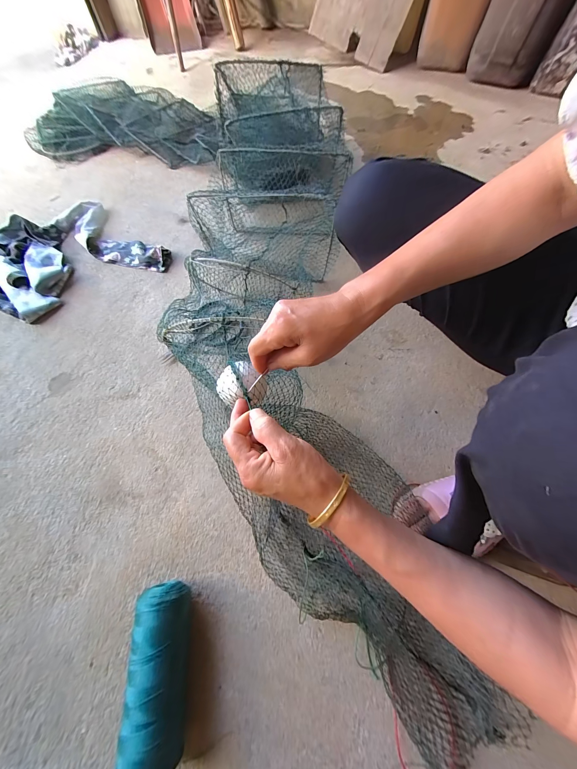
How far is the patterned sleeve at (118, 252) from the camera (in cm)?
65.8
